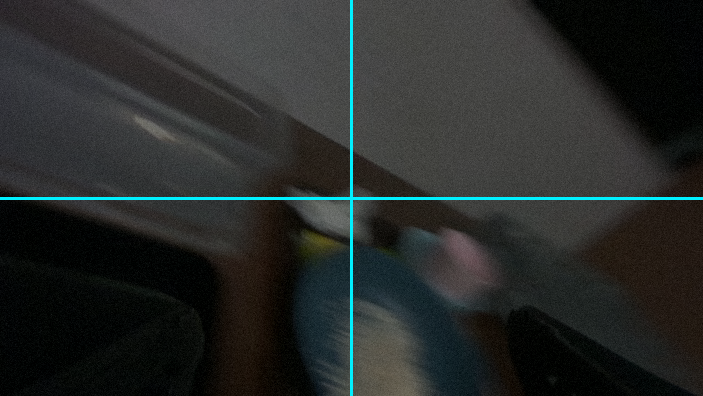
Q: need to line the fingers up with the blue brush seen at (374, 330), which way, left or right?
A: Right
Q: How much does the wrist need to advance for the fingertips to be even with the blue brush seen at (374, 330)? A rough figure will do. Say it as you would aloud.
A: Nineteen centimetres
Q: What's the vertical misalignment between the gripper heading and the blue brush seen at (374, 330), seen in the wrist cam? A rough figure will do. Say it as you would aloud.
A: Down by twenty centimetres
